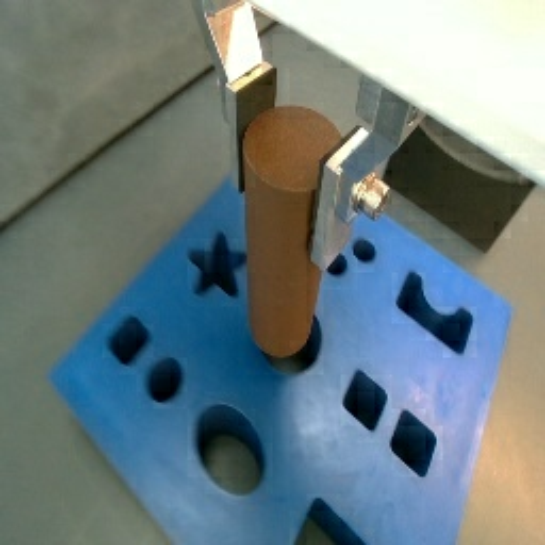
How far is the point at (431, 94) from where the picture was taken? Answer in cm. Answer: approximately 7 cm
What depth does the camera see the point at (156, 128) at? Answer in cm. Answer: approximately 39 cm
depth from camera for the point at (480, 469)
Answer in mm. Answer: approximately 239 mm
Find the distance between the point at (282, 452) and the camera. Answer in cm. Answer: approximately 19 cm
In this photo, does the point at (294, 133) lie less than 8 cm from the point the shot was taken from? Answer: no
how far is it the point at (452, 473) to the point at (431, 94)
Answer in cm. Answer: approximately 18 cm
